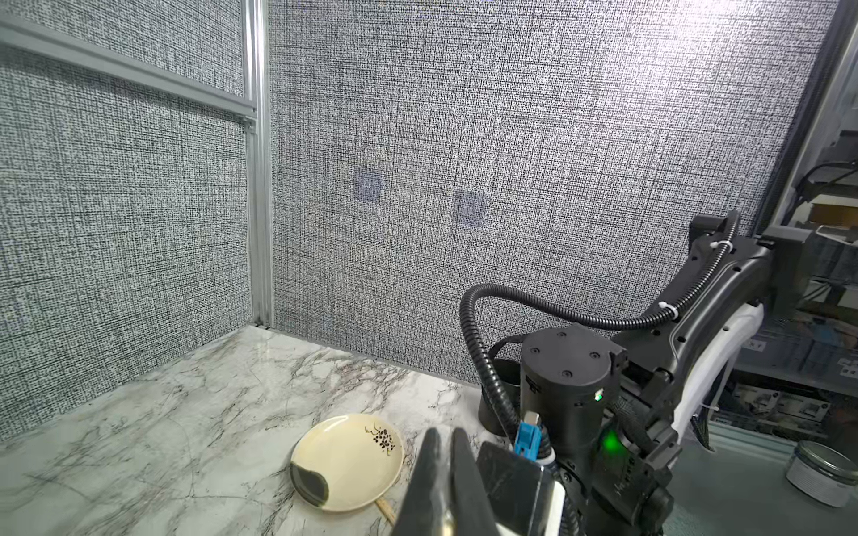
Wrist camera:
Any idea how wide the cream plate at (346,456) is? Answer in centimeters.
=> 14.2 cm
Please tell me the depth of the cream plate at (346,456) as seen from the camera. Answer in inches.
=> 15.9 in
